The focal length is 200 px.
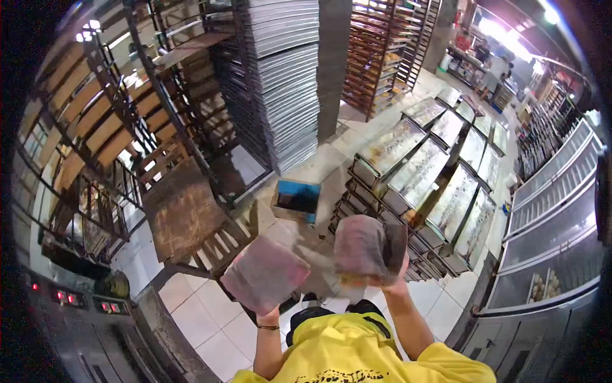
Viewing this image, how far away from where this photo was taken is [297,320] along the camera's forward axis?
2.635 ft

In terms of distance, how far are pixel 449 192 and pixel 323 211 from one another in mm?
1100

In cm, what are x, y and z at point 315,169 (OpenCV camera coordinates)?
(4.0, -26.1, 196.0)

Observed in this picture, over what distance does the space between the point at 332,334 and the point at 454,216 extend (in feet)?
2.00

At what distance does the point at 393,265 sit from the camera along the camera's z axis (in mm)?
382

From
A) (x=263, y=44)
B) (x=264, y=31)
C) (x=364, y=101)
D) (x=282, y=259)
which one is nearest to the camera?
(x=282, y=259)

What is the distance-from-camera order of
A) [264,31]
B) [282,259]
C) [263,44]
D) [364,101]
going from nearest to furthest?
[282,259], [264,31], [263,44], [364,101]

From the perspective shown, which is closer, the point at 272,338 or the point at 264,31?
the point at 272,338

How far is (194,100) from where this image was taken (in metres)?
1.42

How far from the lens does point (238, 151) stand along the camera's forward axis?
2136 millimetres

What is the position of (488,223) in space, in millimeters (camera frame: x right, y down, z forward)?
(800, 122, 600)

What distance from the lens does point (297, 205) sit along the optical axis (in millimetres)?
1547

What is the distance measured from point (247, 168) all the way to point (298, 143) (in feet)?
2.34

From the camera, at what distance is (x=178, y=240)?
811mm

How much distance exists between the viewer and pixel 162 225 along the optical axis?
86.1 centimetres

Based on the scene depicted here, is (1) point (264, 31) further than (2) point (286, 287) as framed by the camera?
Yes

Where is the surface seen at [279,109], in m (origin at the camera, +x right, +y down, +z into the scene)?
(-0.210, -0.569, 1.185)

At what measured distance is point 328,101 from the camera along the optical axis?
1.71m

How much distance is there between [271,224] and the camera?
5.241 ft

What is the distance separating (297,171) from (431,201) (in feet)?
4.46

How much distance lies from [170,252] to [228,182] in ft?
3.83

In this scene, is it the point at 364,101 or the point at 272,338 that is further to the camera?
the point at 364,101

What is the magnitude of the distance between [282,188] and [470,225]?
1.36 metres
